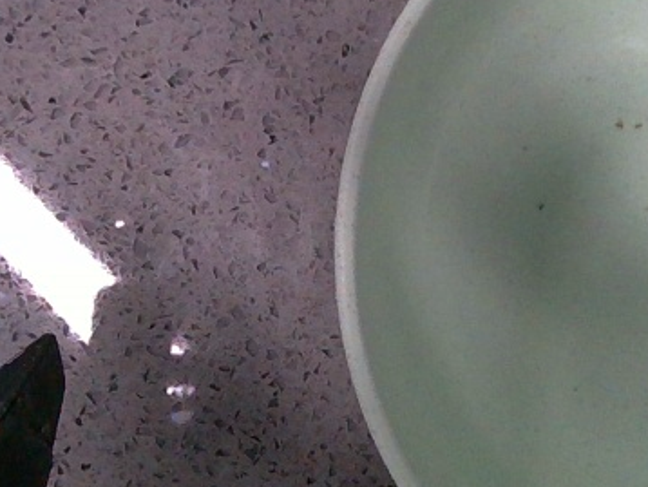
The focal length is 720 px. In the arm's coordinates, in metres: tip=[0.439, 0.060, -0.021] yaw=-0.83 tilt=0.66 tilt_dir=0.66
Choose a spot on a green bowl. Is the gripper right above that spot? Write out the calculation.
Green bowl: at (607, 147)
Where the gripper would land: (345, 353)
Gap right in the picture ≈ 0.065 m
Gap up in the picture ≈ 0.040 m
Picture right, in the arm's axes = (cos(yaw), sin(yaw)) = (cos(-0.83), sin(-0.83)) = (0.675, -0.738)
Picture up, in the arm's axes = (-sin(yaw), cos(yaw)) = (0.738, 0.675)
Move = gap right × picture right + gap up × picture up = 0.065 × (0.675, -0.738) + 0.040 × (0.738, 0.675) = (0.073, -0.021) m
Target = tip + move = (0.439, 0.060) + (0.073, -0.021) = (0.512, 0.039) m
Length of the move = √(0.073² + (-0.021)²) = 0.076 m
Lined up (within 0.02 m)? 0.076 ≥ 0.02, so no
